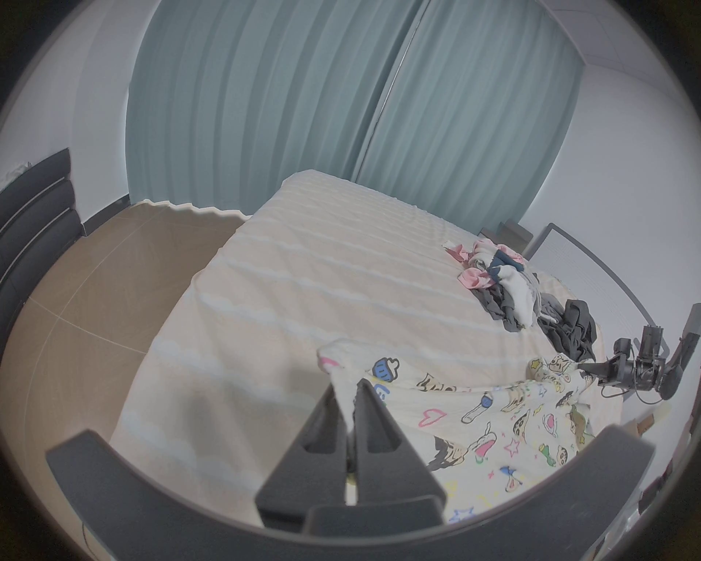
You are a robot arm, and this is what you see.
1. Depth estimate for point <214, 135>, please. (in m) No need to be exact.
0.81 m
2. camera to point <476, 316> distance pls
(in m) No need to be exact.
0.34 m
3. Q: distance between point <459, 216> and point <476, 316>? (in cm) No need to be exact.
136 cm
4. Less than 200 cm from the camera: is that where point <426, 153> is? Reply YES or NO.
YES
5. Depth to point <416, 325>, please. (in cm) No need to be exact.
27 cm
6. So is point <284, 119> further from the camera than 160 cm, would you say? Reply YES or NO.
NO
